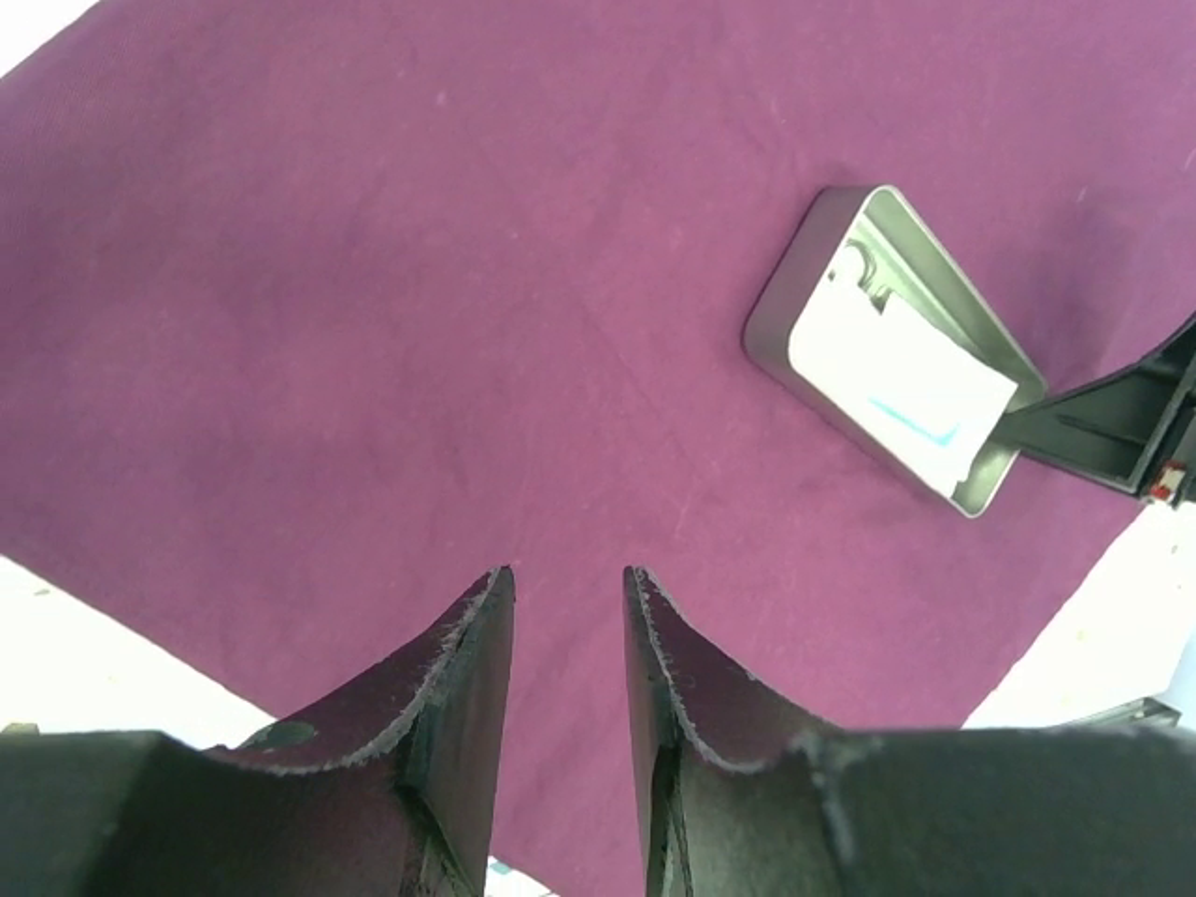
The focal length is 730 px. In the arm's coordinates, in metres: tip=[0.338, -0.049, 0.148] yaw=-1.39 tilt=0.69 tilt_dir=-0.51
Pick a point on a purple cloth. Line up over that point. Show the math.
Purple cloth: pixel (380, 284)
Where the gripper would land: (405, 414)
Gap right in the picture ≈ -0.006 m
Gap up in the picture ≈ 0.047 m
Picture right, in the arm's axes = (cos(yaw), sin(yaw)) = (cos(-1.39), sin(-1.39)) = (0.180, -0.984)
Picture up, in the arm's axes = (-sin(yaw), cos(yaw)) = (0.984, 0.180)
Move = gap right × picture right + gap up × picture up = -0.006 × (0.180, -0.984) + 0.047 × (0.984, 0.180) = (0.045, 0.014) m
Goal = tip + move = (0.338, -0.049) + (0.045, 0.014) = (0.383, -0.035) m
Distance to move = √(0.045² + 0.014²) = 0.047 m
Lined up to begin with (within 0.02 m)? 0.047 ≥ 0.02, so no
